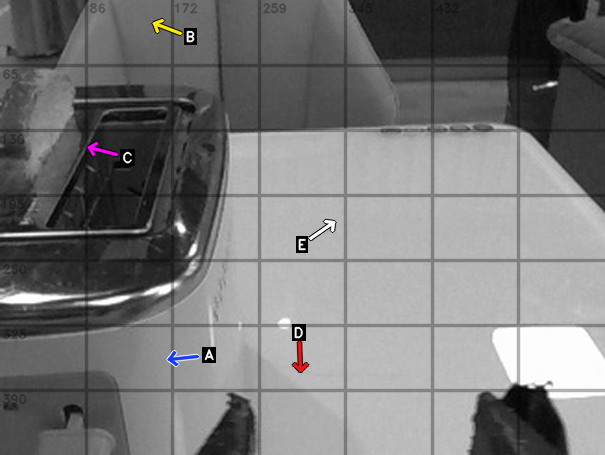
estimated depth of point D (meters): 0.512
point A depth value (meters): 0.274
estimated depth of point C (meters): 0.386
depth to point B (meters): 1.040
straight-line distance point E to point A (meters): 0.432
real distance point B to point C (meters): 0.705
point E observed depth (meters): 0.696
